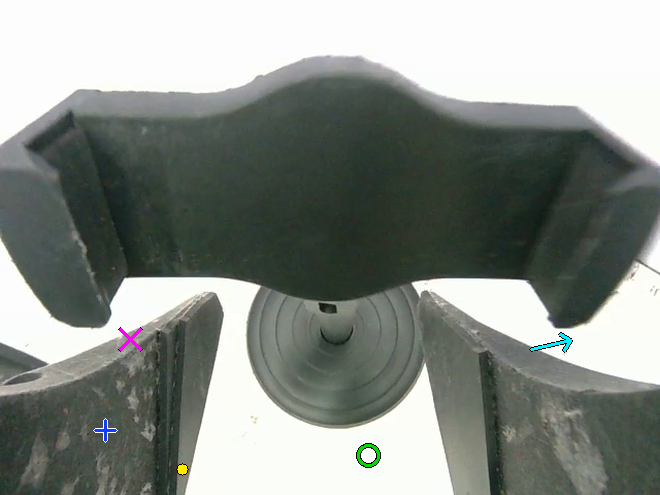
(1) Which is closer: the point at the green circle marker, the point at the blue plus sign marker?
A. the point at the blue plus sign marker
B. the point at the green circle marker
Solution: A. the point at the blue plus sign marker
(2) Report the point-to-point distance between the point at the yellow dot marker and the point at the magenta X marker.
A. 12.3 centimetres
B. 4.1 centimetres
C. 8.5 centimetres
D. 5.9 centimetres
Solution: B. 4.1 centimetres
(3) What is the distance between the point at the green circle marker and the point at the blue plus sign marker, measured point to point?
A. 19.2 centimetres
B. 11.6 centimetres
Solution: A. 19.2 centimetres
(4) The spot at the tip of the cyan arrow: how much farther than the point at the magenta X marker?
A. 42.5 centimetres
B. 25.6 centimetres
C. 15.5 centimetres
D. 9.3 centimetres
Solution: C. 15.5 centimetres
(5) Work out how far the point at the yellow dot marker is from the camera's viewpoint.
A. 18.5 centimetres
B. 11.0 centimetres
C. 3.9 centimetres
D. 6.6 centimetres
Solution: B. 11.0 centimetres
